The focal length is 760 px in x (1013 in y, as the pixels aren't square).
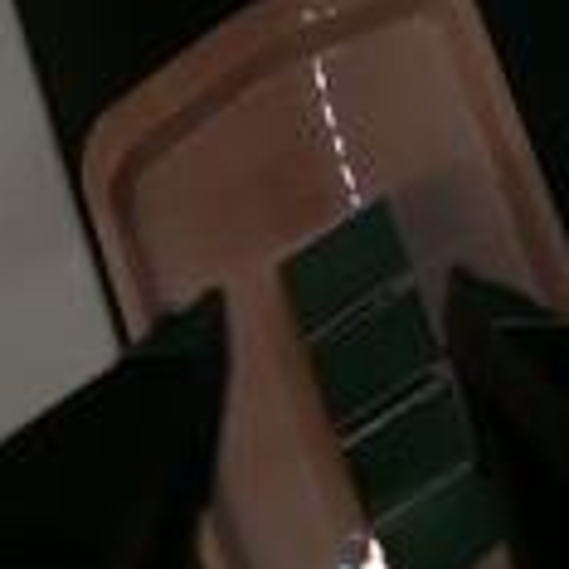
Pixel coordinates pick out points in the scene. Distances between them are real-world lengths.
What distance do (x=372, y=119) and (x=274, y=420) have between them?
3.59 inches

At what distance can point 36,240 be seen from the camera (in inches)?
10.83

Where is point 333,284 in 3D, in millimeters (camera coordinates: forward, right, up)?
(251, 16, 0)

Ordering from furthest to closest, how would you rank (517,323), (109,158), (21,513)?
(109,158) → (517,323) → (21,513)

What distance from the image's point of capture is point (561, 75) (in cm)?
29.0

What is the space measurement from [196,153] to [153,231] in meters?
0.03

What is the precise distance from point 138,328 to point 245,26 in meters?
0.09

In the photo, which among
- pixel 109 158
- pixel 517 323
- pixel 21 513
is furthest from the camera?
pixel 109 158

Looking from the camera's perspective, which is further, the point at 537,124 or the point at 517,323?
the point at 537,124

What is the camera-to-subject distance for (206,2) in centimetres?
28.5

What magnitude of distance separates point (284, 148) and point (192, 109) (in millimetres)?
36

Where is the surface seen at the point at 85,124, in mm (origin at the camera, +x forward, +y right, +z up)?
(280, -73, 44)

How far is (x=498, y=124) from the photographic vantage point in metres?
0.28

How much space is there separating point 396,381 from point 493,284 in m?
0.12

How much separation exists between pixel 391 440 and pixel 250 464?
58 mm

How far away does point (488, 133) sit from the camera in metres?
0.28

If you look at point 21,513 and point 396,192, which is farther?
point 396,192

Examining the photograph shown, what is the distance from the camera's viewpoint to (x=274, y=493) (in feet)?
0.90

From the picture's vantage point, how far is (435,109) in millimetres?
286

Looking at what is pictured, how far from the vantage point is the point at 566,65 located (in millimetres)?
290

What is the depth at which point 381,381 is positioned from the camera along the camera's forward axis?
24.4 cm

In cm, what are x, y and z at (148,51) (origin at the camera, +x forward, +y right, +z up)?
(28.3, -5.1, 6.5)
